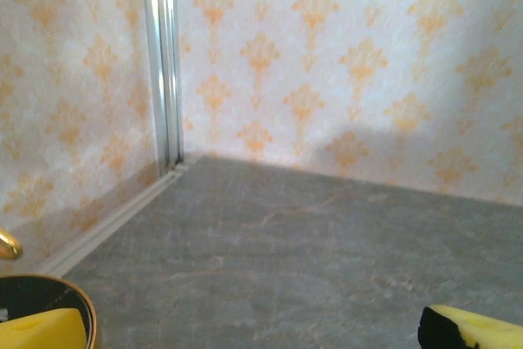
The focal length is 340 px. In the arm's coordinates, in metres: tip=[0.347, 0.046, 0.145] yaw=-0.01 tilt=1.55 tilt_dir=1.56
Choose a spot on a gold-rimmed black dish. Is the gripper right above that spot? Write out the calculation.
Gold-rimmed black dish: at (24, 289)
Spot straight below the gripper: below the picture
Error right in the picture ≈ -0.166 m
Error up in the picture ≈ 0.129 m
Picture right, in the arm's axes = (cos(yaw), sin(yaw)) = (cos(-0.01), sin(-0.01)) = (1.000, -0.010)
Picture up, in the arm's axes = (-sin(yaw), cos(yaw)) = (0.010, 1.000)
Move = error right × picture right + error up × picture up = -0.166 × (1.000, -0.010) + 0.129 × (0.010, 1.000) = (-0.165, 0.131) m
Target = tip + move = (0.347, 0.046) + (-0.165, 0.131) = (0.182, 0.177) m
Length of the move = √((-0.165)² + 0.131²) = 0.211 m
Lined up (within 0.02 m)? 0.211 ≥ 0.02, so no
